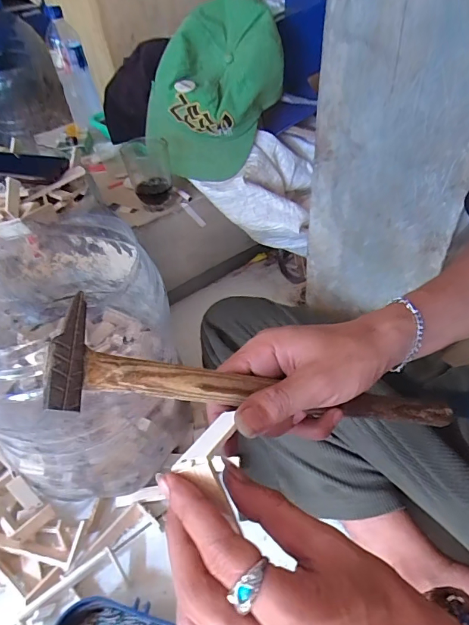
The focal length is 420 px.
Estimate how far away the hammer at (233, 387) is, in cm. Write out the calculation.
Opposite edges: (43, 397), (453, 413)
Real size across the view ≈ 28.5 cm
Size in the image = √((453 - 43)² + (413 - 397)²) = 410 px
Depth = focal length · real size / size in the image = 420 · 28.5 / 410 = 29.2 cm
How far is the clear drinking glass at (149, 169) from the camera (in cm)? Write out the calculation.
Opposite edges: (138, 138), (162, 209)
Real size across the view ≈ 12.1 cm
Size in the image = √((162 - 138)² + (209 - 138)²) = 75 px
Depth = focal length · real size / size in the image = 420 · 12.1 / 75 = 67.8 cm
